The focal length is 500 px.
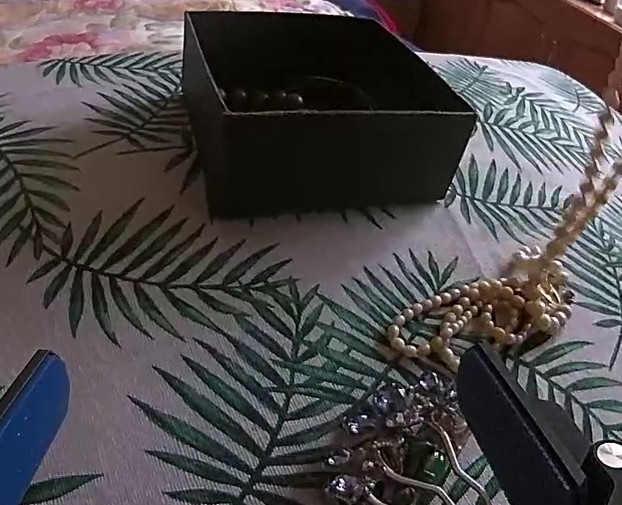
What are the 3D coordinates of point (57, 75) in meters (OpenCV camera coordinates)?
(-0.175, -0.122, 0.302)

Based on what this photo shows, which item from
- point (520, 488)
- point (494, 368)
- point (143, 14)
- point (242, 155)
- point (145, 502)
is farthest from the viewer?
point (143, 14)

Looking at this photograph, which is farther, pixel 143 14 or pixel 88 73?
pixel 143 14

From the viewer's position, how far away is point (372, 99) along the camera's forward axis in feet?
1.026

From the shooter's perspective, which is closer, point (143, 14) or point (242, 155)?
point (242, 155)

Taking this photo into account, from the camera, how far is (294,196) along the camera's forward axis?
0.761 ft

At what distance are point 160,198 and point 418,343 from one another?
13.6 centimetres

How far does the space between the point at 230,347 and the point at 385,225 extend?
0.105 meters

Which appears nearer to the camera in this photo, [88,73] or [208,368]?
[208,368]

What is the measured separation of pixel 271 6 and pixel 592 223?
4.157 feet

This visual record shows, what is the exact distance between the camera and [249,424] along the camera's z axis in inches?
6.41

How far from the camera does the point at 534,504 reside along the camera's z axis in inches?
2.97

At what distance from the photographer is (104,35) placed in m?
1.025

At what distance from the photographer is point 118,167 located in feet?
0.802

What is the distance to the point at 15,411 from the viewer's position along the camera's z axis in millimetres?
79

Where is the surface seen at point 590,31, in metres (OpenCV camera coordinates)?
(0.842, -0.624, 1.211)

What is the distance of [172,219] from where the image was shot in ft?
0.735

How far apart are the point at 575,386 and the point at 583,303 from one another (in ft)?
0.186

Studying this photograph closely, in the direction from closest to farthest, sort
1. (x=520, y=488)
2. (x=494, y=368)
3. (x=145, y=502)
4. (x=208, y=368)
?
(x=520, y=488), (x=494, y=368), (x=145, y=502), (x=208, y=368)

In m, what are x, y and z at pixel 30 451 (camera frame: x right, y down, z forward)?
(-0.054, 0.041, 0.083)

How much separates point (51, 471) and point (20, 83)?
0.267 meters

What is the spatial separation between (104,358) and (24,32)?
46.01 inches

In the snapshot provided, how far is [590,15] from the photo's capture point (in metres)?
1.196
